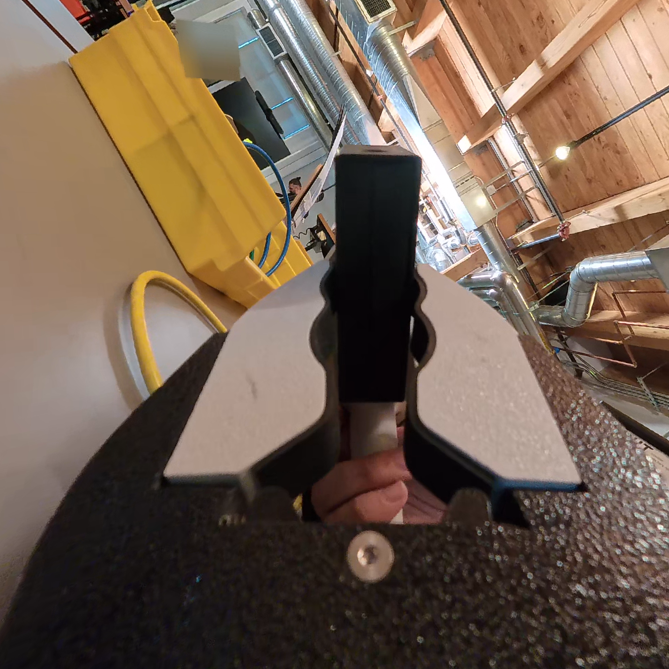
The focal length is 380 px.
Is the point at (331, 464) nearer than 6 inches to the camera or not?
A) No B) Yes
B)
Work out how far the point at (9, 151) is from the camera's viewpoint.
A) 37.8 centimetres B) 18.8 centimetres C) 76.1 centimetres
B)
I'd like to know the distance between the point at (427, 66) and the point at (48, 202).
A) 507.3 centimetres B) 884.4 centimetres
A)
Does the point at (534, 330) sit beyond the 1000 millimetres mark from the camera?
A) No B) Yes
B)
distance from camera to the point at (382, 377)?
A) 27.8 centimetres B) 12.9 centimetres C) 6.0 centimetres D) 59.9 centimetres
B)
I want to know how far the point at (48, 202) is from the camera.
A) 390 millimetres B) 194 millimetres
B)
